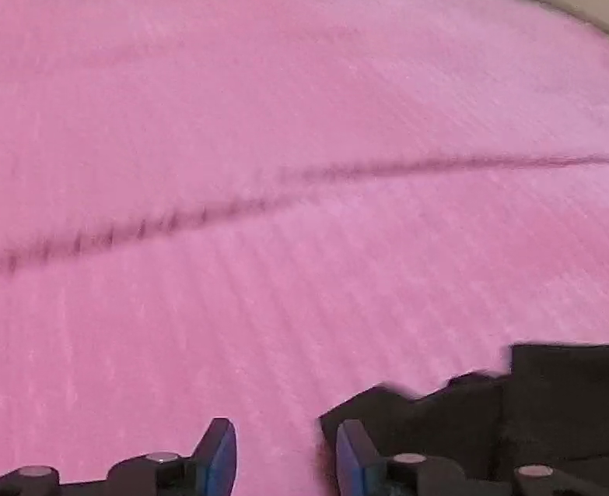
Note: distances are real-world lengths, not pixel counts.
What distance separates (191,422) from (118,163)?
20.8cm

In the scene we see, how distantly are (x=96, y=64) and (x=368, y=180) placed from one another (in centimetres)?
29.3

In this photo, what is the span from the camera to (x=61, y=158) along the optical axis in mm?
359

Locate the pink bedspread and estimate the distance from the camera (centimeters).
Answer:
[224,185], 35.5 centimeters

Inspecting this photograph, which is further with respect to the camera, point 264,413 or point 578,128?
point 578,128

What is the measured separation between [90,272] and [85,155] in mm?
123

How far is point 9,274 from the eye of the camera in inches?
10.32

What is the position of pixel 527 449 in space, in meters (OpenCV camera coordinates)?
(0.083, 0.073, 0.195)

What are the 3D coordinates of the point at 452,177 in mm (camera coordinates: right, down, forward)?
(107, -53, 415)

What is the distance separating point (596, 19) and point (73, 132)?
1361 millimetres

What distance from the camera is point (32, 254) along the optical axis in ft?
0.91

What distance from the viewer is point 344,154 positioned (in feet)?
1.35

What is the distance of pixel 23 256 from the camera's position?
10.82 inches

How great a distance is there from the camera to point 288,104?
0.48m

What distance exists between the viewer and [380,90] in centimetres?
53.9

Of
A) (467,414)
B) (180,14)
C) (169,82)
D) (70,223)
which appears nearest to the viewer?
(467,414)

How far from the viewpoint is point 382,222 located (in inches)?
13.64

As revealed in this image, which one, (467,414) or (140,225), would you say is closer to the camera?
(467,414)
